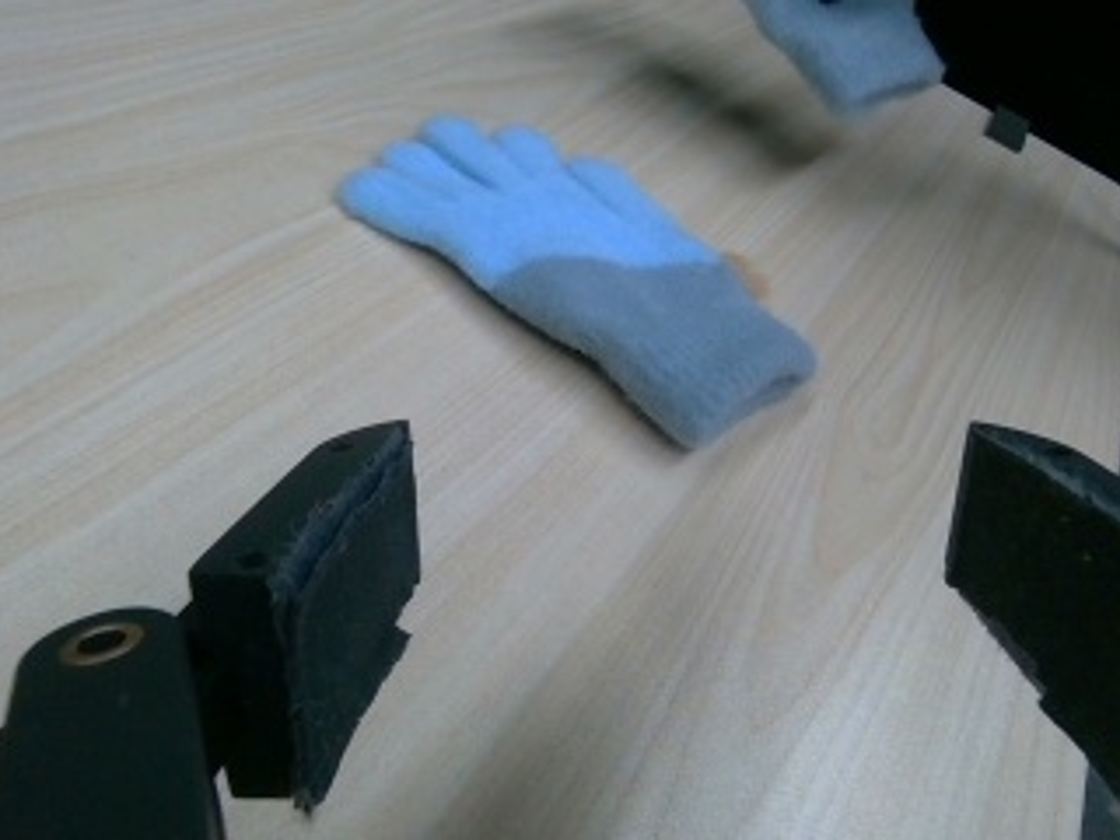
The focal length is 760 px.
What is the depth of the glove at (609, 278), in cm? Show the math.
Actual size ≈ 13.3 cm
Endpoints: (411, 140), (781, 398)
Size in the image = √((781 - 411)² + (398 - 140)²) = 451 px
Distance = focal length × actual size / size in the image = 760 × 13.3 / 451 = 22.4 cm
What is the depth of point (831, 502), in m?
0.191
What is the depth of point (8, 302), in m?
0.157
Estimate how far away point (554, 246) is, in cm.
20.4
